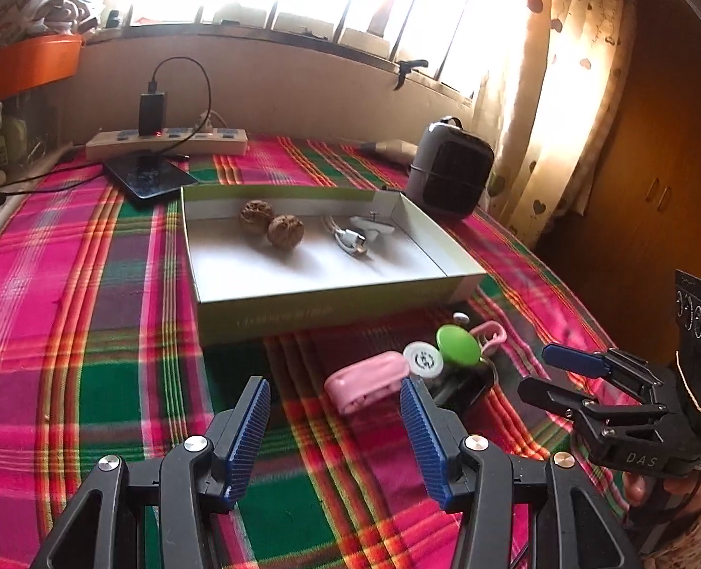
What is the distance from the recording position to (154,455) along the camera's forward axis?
10.6 cm

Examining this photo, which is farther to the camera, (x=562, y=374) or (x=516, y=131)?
(x=516, y=131)

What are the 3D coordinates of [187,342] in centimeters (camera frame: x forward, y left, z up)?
(16.0, 9.5, -3.3)

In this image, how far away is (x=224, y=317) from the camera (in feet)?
0.503

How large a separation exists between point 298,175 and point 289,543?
407 mm

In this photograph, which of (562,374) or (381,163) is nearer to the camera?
(562,374)

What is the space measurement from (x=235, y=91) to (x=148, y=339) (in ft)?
1.712

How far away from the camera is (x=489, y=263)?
0.376 metres

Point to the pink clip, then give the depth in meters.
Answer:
[367, 380], 0.156 meters

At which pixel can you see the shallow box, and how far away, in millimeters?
(335, 305), 191 millimeters

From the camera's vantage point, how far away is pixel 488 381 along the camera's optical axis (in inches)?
7.18

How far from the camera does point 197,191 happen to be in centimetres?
23.6

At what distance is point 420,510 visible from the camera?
12.4 centimetres

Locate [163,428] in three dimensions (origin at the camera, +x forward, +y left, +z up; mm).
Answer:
(118, 90, -69)

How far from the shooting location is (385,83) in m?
0.586

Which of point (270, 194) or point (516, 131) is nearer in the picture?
point (270, 194)

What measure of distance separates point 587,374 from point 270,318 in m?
0.238

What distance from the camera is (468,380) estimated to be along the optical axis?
0.574 feet

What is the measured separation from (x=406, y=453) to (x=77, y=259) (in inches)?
10.72
